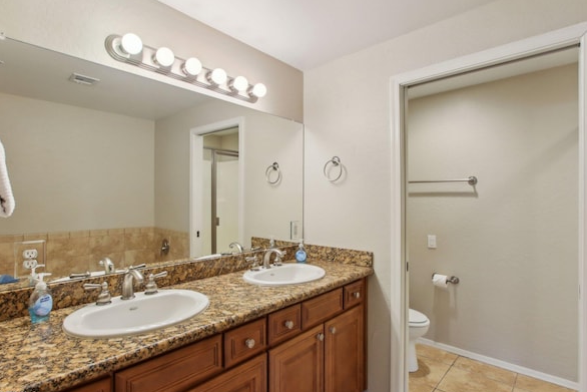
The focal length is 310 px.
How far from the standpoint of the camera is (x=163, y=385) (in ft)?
3.11

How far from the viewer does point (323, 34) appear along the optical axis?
1886mm

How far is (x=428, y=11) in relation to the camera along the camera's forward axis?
1.67m

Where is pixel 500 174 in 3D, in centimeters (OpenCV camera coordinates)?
(163, -16, 248)

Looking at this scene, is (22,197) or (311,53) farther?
(311,53)

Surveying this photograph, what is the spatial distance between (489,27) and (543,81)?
1.12 meters

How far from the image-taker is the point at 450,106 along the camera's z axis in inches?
108

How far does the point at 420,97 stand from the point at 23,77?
2842 millimetres

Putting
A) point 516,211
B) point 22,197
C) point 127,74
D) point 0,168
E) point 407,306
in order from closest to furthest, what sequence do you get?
point 0,168 → point 22,197 → point 127,74 → point 407,306 → point 516,211

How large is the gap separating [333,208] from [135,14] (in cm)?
159

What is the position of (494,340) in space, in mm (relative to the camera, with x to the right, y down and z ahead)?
(1605, 1156, 2489)

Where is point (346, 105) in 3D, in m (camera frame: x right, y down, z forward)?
(0.36, -0.62, 2.15)

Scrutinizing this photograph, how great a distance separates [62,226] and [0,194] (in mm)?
332

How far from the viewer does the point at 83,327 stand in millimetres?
1022

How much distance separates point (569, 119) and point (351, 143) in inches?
61.7

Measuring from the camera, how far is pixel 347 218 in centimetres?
213

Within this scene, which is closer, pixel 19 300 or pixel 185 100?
pixel 19 300

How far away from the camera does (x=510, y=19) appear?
5.09ft

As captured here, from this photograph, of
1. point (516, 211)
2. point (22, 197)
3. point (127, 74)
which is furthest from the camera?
point (516, 211)

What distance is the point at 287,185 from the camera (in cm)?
233

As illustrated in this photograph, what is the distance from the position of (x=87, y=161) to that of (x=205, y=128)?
2.19 ft

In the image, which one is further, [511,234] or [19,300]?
[511,234]

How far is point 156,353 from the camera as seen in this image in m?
0.91
